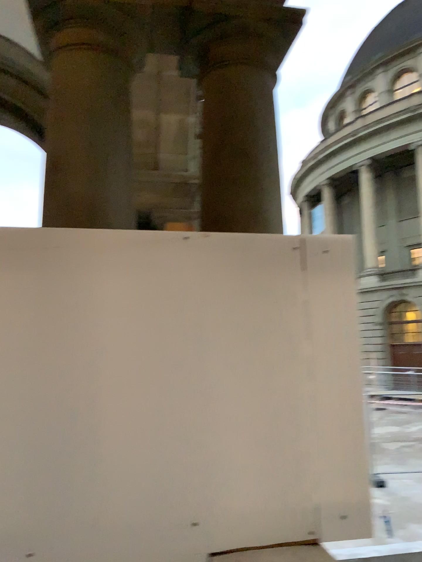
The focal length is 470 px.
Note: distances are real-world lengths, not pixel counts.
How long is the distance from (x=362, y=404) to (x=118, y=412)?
0.89 m

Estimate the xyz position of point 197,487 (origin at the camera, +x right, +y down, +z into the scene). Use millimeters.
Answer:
(-41, 715, 1569)

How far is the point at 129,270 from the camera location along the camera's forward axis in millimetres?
1646

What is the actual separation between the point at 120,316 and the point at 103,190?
529 millimetres

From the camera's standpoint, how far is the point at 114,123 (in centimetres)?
191

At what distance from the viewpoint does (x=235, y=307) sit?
1.69m

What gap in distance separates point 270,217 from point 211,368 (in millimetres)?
684

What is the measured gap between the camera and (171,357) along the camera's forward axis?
162cm

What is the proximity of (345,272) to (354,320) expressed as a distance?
186mm

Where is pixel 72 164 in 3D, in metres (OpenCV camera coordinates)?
(-0.54, -0.43, 1.82)

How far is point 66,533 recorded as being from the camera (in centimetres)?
148

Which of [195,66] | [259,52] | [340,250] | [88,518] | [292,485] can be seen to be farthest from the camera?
[195,66]

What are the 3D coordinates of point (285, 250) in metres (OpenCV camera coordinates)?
(0.28, -0.09, 1.75)

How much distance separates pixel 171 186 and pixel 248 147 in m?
3.08

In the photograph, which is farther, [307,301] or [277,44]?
[277,44]

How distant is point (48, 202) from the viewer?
182 cm

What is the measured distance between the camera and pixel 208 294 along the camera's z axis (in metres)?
1.68

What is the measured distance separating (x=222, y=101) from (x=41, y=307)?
115 centimetres

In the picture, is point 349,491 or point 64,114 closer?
point 349,491

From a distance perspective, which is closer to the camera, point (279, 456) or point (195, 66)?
point (279, 456)

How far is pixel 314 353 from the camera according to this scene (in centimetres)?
171

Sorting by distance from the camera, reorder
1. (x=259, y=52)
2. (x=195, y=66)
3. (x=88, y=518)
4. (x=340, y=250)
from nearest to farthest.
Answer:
1. (x=88, y=518)
2. (x=340, y=250)
3. (x=259, y=52)
4. (x=195, y=66)

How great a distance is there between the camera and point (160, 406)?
159cm
